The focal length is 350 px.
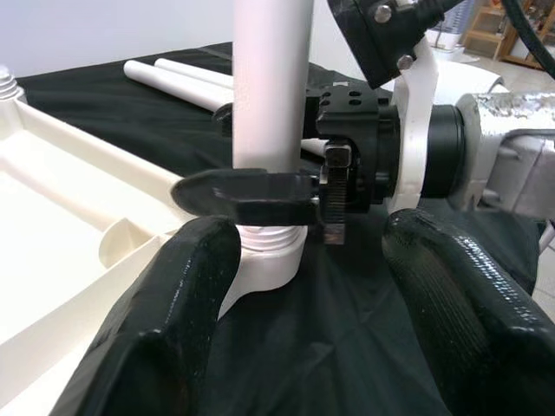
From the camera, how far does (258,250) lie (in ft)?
0.675

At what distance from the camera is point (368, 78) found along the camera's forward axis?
0.143m

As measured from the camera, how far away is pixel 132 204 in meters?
0.244

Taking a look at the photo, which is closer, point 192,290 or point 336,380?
point 192,290

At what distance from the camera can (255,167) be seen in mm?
164

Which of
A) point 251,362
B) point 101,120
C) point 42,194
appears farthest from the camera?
point 101,120

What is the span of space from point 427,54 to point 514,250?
236 mm

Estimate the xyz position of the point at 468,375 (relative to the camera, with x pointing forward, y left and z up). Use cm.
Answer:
(6.1, -3.2, -2.9)

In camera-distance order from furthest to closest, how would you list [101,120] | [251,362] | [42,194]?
[101,120], [42,194], [251,362]

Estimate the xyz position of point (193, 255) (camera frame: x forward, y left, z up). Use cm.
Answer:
(7.3, 1.8, -1.0)

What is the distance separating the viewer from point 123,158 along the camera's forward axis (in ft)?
0.833

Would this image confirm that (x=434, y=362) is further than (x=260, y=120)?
No

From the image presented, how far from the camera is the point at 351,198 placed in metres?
0.164

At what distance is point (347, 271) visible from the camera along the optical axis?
9.89 inches

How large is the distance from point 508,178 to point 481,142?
0.020 m

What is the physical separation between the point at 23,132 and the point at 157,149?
11.3 centimetres

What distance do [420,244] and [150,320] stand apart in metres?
0.058

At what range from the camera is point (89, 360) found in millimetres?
57

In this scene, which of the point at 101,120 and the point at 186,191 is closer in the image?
the point at 186,191

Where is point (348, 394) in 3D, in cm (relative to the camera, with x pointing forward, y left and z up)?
(19.0, -3.5, -10.0)

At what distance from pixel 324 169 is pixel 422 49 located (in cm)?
6.0

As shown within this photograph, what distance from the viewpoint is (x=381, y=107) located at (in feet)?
0.520

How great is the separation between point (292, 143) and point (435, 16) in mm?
75
